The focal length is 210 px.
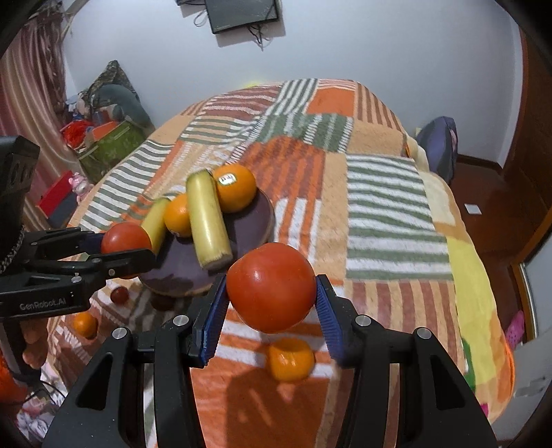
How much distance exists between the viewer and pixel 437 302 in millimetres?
146

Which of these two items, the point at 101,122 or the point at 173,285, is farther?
the point at 101,122

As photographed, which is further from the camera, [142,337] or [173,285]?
[173,285]

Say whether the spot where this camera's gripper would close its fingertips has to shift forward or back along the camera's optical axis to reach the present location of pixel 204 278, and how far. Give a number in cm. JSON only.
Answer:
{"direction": "forward", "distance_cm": 7.9}

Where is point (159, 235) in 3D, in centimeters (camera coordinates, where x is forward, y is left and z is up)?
(24.6, 14.0, -0.9)

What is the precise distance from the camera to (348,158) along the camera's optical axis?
12.28 inches

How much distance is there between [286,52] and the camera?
0.924 m

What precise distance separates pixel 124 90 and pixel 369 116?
1625 millimetres

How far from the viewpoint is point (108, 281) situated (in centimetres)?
23.5

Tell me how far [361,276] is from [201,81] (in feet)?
4.843

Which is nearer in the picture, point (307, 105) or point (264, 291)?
point (264, 291)

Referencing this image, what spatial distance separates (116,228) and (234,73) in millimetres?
1344

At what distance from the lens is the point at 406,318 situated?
14.5 cm

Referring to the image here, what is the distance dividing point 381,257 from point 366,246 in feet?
0.065

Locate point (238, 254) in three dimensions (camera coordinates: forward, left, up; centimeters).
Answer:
(22.4, 3.3, -2.7)

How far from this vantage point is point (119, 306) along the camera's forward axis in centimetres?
20.4

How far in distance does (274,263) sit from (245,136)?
0.398 meters

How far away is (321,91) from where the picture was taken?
1.649 ft

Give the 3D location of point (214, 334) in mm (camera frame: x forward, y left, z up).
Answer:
(81, 23, -45)

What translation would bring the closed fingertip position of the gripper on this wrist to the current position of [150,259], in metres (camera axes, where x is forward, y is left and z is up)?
(0.012, 0.090, 0.013)

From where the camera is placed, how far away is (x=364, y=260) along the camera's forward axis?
0.203m

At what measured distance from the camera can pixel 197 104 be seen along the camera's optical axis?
54.7 cm

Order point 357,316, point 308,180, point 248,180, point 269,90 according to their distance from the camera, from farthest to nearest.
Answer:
1. point 269,90
2. point 308,180
3. point 248,180
4. point 357,316

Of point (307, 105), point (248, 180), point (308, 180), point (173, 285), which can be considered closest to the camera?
point (173, 285)

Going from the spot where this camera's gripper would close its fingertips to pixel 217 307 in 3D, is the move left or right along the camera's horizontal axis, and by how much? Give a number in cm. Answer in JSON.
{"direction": "left", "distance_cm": 2.5}

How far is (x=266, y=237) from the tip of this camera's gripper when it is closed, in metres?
0.095

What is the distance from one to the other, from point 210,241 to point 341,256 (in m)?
0.133
